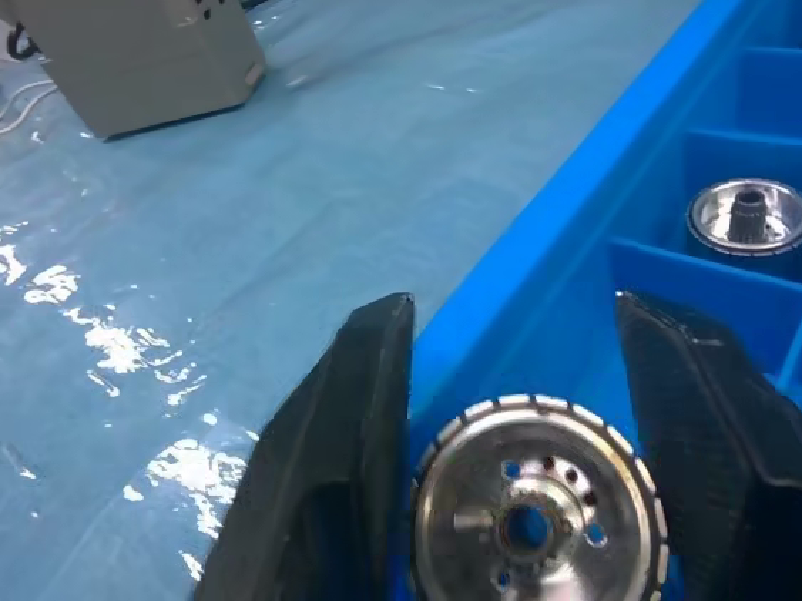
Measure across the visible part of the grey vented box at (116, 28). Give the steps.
Real size: about 14.2 cm
Edges: (24, 28), (251, 28)
Size in the image = 251 - 24 = 227 px
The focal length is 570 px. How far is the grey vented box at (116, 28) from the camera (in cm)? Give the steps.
Distance from the camera = focal length * real size / size in the image = 570 * 14.2 / 227 = 35.7 cm
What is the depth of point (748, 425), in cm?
6.3
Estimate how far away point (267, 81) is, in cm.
40.8
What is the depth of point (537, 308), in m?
0.12
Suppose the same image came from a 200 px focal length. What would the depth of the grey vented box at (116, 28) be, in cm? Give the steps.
Distance from the camera = focal length * real size / size in the image = 200 * 14.2 / 227 = 12.5 cm
